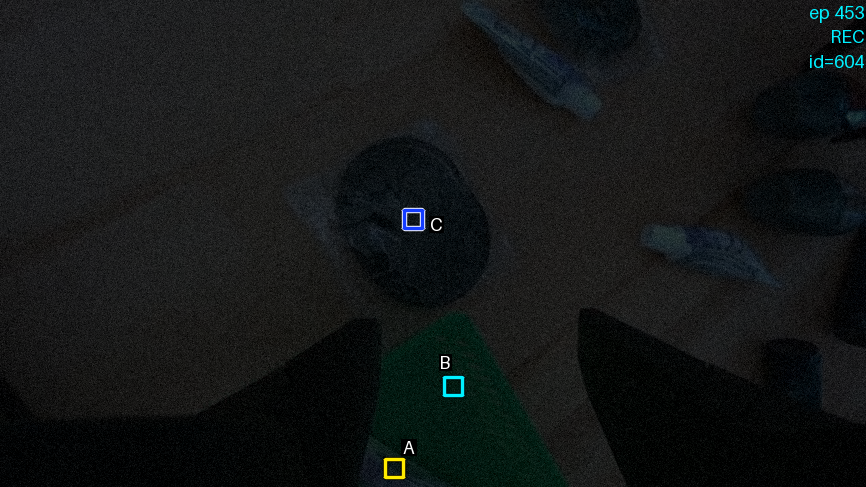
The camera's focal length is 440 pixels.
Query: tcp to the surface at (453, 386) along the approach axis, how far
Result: ~0.113 m.
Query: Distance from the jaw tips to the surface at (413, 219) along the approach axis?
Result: ~0.138 m.
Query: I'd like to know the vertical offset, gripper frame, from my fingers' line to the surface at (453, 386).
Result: 0.105 m down.
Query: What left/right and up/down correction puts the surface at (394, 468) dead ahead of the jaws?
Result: 0.032 m left, 0.127 m down.
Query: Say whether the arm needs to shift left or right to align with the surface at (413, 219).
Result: Left.
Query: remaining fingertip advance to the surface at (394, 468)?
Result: ~0.075 m.
